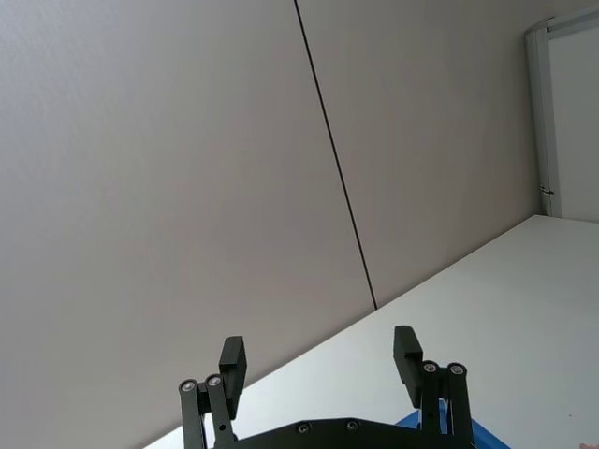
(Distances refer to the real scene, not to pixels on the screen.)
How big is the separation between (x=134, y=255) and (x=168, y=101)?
7.27 inches

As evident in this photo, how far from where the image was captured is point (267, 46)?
18.47 inches

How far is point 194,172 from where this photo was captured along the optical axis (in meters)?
0.451

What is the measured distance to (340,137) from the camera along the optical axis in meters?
0.536

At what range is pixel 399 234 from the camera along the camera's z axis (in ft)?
2.010

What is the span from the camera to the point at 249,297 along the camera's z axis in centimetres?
51.0

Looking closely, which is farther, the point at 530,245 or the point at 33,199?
the point at 530,245

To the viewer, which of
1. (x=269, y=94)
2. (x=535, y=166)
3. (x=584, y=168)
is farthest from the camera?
(x=535, y=166)

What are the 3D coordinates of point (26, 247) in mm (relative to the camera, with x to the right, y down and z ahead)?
(-287, 30, 382)

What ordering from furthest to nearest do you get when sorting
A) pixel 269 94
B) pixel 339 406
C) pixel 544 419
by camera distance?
pixel 269 94 > pixel 339 406 > pixel 544 419

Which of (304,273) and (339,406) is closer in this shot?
(339,406)

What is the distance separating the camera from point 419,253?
2.098ft

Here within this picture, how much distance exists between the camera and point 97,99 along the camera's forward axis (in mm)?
392

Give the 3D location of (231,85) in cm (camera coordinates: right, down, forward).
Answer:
(-8.6, -16.5, 45.6)

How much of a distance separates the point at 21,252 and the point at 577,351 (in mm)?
621

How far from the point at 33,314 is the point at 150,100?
26.6cm

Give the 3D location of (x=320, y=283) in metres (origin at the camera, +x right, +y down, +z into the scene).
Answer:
(0.029, 0.098, 0.559)

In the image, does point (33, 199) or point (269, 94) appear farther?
point (269, 94)

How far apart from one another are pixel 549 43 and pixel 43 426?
0.911m

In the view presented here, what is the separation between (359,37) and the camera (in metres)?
0.522

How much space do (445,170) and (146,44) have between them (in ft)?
1.609

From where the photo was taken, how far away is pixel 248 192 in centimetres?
48.7

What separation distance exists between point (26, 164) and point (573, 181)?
827mm
